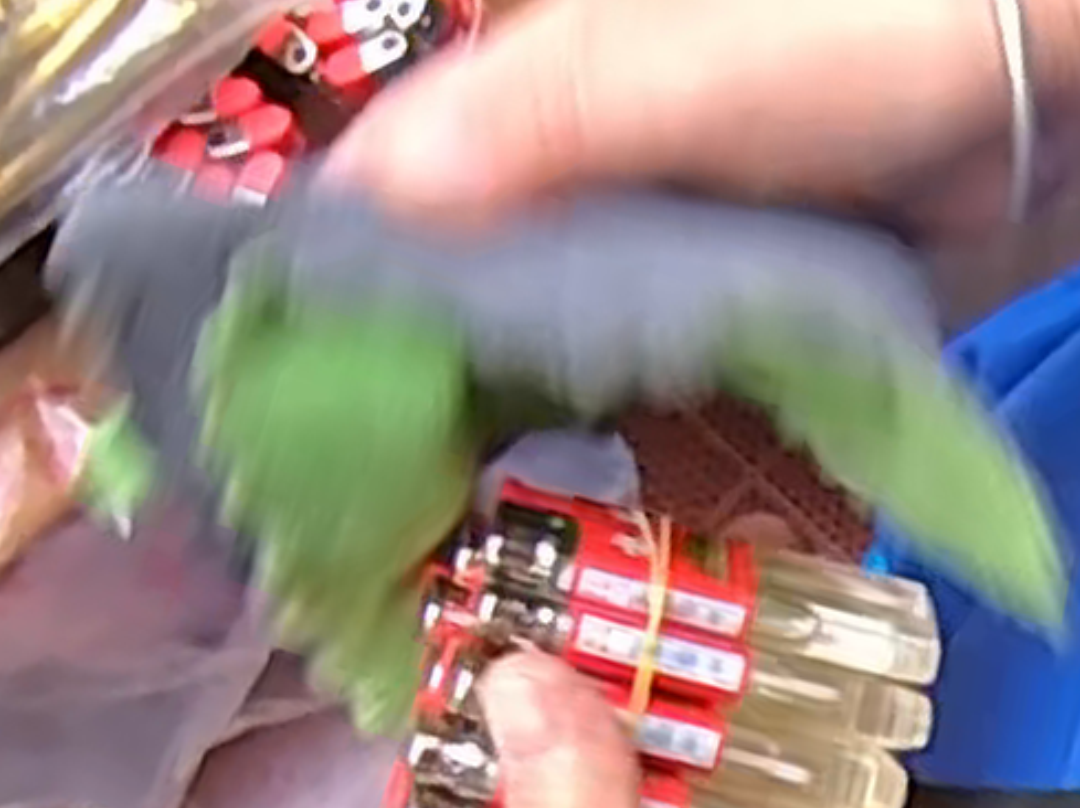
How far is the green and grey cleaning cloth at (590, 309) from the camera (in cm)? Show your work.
Endpoints: (88, 481), (1060, 532)
True span ≈ 15.7 cm
Span in pixels = √((1060 - 88)² + (532 - 481)²) = 973 px
Focal length ≈ 1780 px
Distance from the camera = focal length × true span / span in pixels = 1780 × 15.7 / 973 = 28.7 cm
